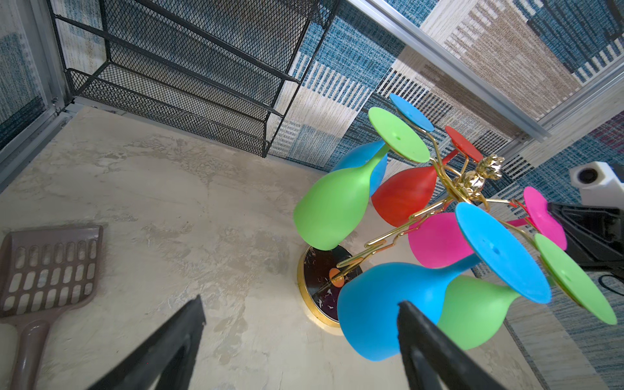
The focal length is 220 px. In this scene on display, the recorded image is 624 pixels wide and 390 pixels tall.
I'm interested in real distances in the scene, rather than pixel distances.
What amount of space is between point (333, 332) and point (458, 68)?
57.5 cm

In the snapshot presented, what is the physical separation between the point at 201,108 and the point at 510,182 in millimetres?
972

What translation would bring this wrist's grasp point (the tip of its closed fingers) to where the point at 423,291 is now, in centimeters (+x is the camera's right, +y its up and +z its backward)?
(11.1, -3.4, -9.9)

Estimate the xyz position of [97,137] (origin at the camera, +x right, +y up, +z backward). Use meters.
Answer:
(-0.380, 0.089, -0.410)

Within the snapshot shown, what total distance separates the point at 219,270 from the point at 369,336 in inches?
9.93

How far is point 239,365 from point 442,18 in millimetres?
691

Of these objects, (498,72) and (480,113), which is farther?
(480,113)

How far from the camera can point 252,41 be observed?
0.446 m

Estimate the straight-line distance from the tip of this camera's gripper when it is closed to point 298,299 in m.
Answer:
0.329

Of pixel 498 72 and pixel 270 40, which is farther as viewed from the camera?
pixel 498 72

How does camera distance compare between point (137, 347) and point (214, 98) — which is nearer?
point (137, 347)

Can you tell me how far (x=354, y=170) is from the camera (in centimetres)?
25.4

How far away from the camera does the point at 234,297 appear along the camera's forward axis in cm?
34.9

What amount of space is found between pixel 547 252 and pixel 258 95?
512 millimetres

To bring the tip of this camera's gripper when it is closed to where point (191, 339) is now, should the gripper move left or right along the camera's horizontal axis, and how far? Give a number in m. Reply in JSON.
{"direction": "left", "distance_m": 0.041}

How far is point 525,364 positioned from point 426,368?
0.814 m

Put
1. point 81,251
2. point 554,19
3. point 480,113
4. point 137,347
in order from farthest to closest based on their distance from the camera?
point 480,113 → point 554,19 → point 81,251 → point 137,347

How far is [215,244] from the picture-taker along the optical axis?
0.388 meters

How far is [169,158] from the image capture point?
45.5 centimetres

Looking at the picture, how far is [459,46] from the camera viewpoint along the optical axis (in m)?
0.496

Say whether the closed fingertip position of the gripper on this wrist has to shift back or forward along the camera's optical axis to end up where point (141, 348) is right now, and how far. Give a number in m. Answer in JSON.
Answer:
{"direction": "back", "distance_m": 0.026}

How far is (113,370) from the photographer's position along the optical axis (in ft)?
0.203

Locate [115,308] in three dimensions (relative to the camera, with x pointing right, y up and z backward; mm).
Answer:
(-234, -143, -278)

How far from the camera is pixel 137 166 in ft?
1.347

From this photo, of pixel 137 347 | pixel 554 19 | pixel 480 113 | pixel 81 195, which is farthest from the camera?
pixel 480 113

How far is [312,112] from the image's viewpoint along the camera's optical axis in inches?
22.66

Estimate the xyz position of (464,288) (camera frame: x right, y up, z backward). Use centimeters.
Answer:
(18.4, -10.5, -24.3)
